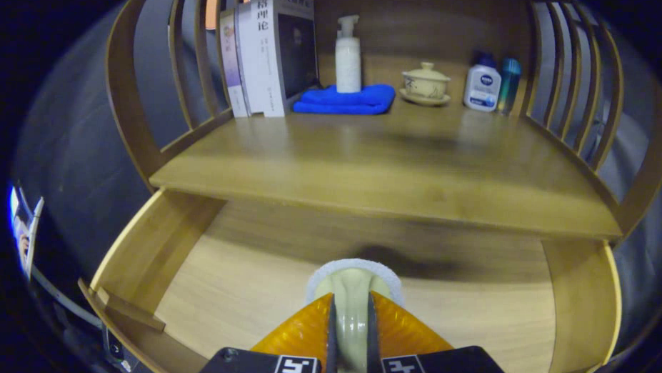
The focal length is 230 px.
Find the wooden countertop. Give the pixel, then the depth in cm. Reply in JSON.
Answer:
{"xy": [390, 165], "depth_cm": 18.3}

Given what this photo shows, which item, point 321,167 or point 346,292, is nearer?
point 346,292

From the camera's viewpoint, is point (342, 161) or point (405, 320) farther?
point (342, 161)

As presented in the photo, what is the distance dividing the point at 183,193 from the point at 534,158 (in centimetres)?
43.3

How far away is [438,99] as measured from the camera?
0.32 m

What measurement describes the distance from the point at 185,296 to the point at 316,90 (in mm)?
390

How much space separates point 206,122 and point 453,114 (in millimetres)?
376

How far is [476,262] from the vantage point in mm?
211

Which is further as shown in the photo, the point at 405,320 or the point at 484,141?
the point at 484,141

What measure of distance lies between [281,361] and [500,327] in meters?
0.22

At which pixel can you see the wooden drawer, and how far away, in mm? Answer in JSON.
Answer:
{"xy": [234, 286], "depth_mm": 219}

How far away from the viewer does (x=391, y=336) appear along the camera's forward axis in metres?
0.08

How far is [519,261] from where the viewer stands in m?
0.20

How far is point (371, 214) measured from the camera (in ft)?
0.47

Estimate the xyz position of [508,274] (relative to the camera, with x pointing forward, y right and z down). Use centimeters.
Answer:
(18.8, 20.3, 11.3)

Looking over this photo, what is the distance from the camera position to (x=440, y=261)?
221 mm

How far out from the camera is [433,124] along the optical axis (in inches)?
10.37

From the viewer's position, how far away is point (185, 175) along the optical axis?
20.8 cm

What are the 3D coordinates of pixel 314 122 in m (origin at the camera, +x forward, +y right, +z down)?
(0.284, -0.022, -0.094)
